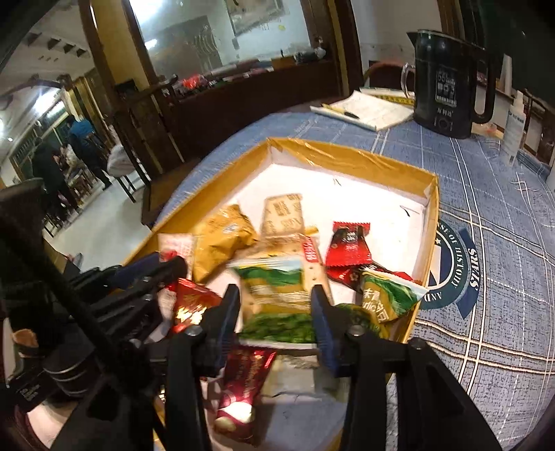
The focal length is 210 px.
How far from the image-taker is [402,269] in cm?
15.6

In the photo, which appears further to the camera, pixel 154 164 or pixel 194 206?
pixel 154 164

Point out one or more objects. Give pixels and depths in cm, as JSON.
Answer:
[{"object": "red packet", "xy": [349, 243], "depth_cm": 16.5}, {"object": "green pea packet", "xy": [274, 278], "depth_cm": 14.6}, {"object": "tray", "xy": [347, 153], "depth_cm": 22.6}]

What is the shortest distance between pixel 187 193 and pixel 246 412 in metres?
0.297

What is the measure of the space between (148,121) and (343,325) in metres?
1.225

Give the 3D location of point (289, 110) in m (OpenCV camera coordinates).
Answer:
(0.042, -0.362, 0.547)

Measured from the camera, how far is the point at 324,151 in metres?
0.243

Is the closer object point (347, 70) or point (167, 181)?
point (167, 181)

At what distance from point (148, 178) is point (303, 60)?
1.267m

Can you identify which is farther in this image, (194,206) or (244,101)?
(244,101)

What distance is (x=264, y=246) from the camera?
173 mm

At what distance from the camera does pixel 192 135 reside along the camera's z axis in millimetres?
1042

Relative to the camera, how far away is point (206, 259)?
0.575 feet

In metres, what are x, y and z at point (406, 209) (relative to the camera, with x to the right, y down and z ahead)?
(0.139, -0.026, 0.196)

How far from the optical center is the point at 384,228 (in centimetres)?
18.8

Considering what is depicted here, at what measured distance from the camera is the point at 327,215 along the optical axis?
8.42 inches

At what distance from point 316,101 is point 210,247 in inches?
24.44

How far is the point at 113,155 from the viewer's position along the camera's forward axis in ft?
5.135
